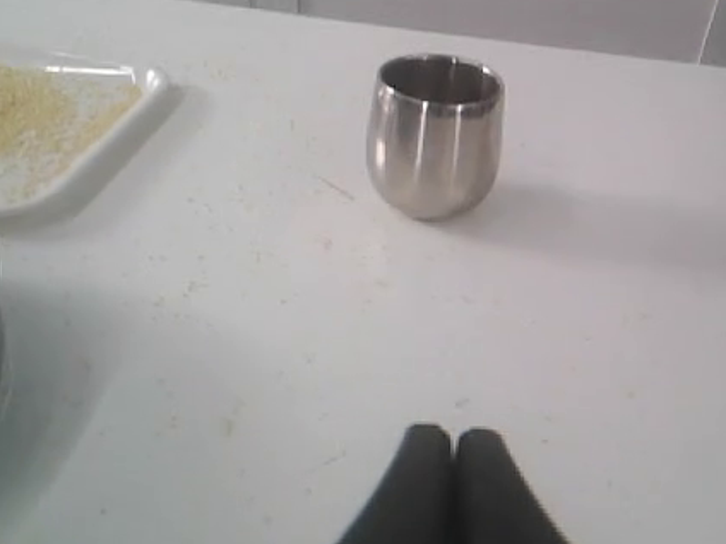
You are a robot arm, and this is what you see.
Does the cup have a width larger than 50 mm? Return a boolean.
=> true
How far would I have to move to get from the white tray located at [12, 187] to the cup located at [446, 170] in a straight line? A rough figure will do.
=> ~236 mm
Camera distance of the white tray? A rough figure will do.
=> ~462 mm
